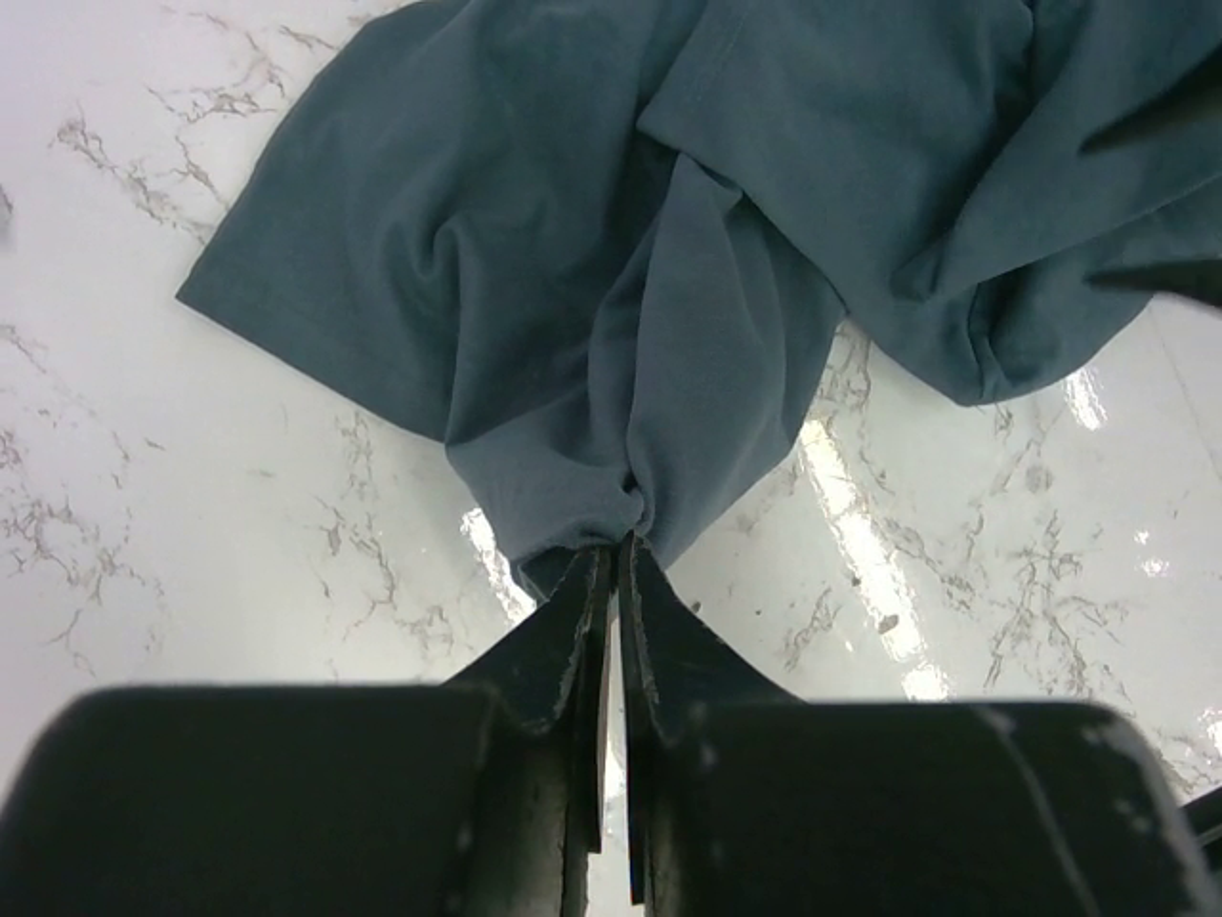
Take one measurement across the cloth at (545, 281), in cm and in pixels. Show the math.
True span ≈ 36.4 cm
Edges: (186, 281), (1083, 281)
Span in pixels = 1083 − 186 = 897 px
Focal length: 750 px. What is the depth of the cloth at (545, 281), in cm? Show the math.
Depth = focal length × true span ÷ span in pixels = 750 × 36.4 ÷ 897 = 30.4 cm
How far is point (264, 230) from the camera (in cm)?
30.0
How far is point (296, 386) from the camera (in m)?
0.31
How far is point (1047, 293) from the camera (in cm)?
30.3
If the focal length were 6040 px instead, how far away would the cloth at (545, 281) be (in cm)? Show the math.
Depth = focal length × true span ÷ span in pixels = 6040 × 36.4 ÷ 897 = 245.1 cm
